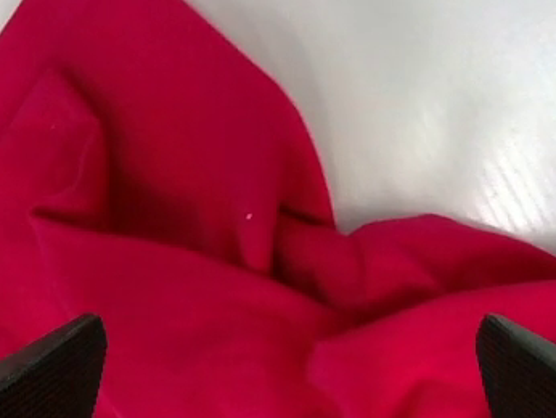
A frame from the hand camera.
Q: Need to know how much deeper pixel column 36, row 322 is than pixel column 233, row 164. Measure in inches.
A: 1.4 inches
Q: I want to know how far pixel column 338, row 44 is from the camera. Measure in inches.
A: 9.0 inches
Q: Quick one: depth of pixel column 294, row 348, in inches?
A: 9.3 inches
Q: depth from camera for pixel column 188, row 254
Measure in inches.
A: 9.1 inches
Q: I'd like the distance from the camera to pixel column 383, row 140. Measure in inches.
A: 9.2 inches
